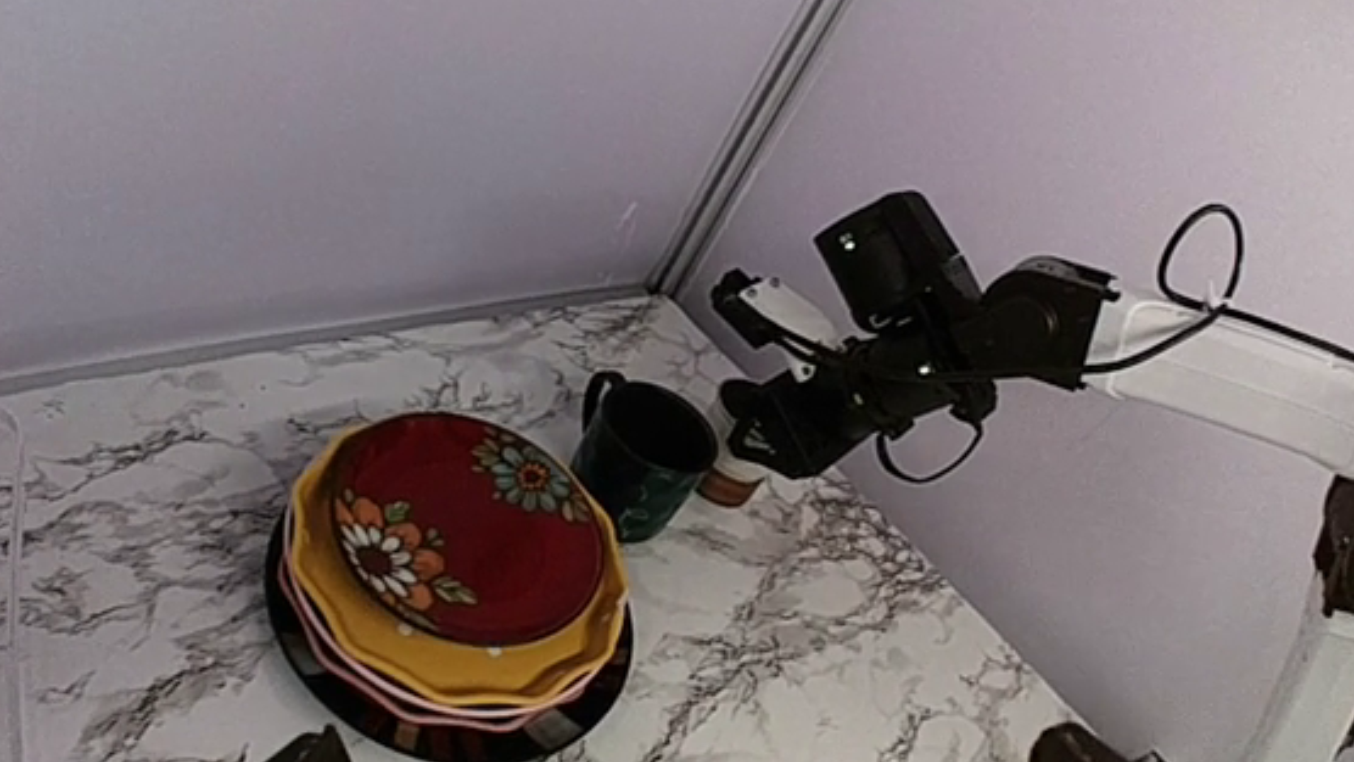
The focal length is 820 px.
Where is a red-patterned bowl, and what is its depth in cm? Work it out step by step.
Location: (463, 527)
Edge pixels: (332, 463), (592, 592)
Span in pixels = sqrt((592 - 332)**2 + (592 - 463)**2) = 290 px
Actual span ~ 16.1 cm
Depth = focal length * actual span / span in pixels = 820 * 16.1 / 290 = 45.5 cm
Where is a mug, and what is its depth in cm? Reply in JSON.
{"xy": [653, 422], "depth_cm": 61.1}
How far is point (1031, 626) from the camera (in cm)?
71.9
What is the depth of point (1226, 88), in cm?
54.8
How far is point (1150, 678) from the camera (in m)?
0.647
